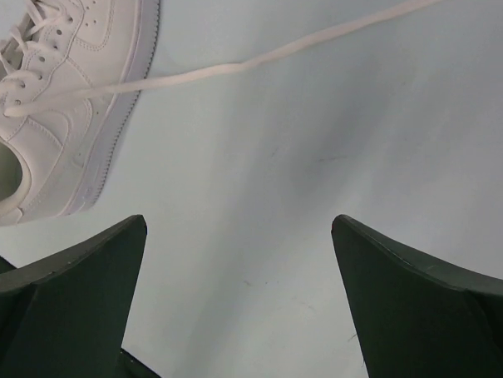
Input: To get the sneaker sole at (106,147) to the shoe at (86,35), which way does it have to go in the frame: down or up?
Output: up
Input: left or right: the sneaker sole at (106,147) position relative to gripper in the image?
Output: left
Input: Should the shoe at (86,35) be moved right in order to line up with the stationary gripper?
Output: yes
